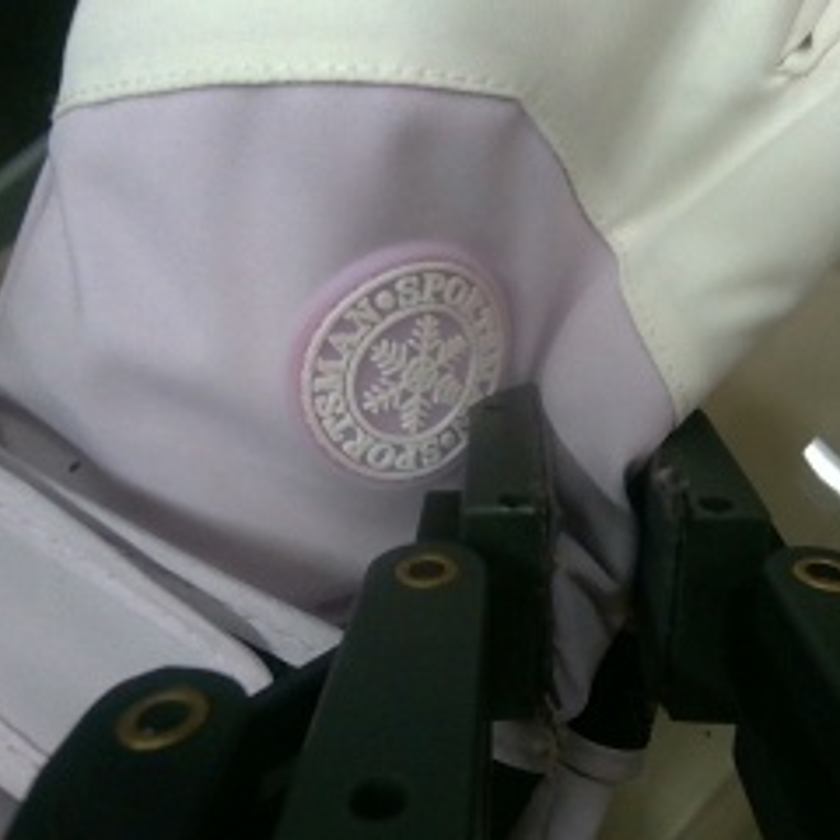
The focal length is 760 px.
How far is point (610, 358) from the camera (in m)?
0.088
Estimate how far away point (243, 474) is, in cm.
8.5
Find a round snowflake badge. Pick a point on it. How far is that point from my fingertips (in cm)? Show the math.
Where the fingertips would meet: at (566, 463), depth ≈ 11.2 cm
Round snowflake badge: at (404, 369), depth ≈ 8.4 cm
Ahead = object depth - fingertip depth = 8.4 - 11.2 = -2.8 cm
Right of the fingertips ≈ -2.0 cm
Down from the fingertips ≈ -1.2 cm
Straight-line distance = √(ahead² + right² + down²) = √((-2.8)² + (-2.0)² + (-1.2)²) = 3.6 cm
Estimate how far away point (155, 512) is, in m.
0.086
